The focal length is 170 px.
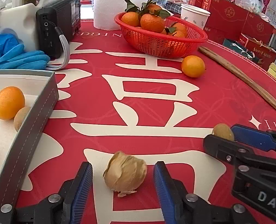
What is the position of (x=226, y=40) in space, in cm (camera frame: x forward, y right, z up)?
(111.9, 71.7, 57.6)

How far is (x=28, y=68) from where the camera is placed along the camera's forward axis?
186 millimetres

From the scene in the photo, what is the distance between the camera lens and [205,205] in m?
0.07

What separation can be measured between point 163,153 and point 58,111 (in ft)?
0.38

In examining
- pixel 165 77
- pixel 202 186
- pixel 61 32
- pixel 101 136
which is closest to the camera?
pixel 202 186

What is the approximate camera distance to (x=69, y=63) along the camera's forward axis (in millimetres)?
229

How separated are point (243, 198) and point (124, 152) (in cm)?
10.2

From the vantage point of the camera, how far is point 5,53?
0.18m

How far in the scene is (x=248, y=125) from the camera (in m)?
0.19

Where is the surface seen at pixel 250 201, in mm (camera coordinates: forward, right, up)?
(70, 67, -49)

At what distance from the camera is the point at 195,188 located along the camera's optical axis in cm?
12.5

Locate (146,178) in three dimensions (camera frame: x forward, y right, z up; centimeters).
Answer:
(12.8, 0.7, -5.3)

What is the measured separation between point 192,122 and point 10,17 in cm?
28.8

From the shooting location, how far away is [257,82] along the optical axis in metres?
0.29

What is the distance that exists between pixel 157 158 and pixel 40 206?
0.340 ft

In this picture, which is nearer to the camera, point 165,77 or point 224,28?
point 165,77

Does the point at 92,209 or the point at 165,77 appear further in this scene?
the point at 165,77

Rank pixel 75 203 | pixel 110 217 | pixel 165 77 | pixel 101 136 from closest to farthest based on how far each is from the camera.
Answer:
1. pixel 75 203
2. pixel 110 217
3. pixel 101 136
4. pixel 165 77

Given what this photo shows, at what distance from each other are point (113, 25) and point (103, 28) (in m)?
0.03

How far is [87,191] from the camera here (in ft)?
0.31

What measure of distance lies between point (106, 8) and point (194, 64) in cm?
23.2

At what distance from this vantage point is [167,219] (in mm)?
70
